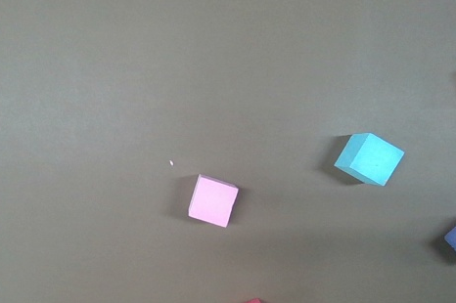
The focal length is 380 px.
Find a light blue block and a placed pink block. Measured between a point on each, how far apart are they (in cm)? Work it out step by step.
Light blue block: pixel (371, 158), depth ≈ 56.1 cm
Placed pink block: pixel (214, 196), depth ≈ 56.9 cm
Gap across the image ≈ 23.9 cm
Depth gap = 56.9 - 56.1 = 0.8 cm
Total distance = √(gap across the image² + depth gap²) = √(23.9² + 0.8²) = 23.9 cm
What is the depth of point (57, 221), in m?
0.633
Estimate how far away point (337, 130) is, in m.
0.614
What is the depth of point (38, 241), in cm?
63.8
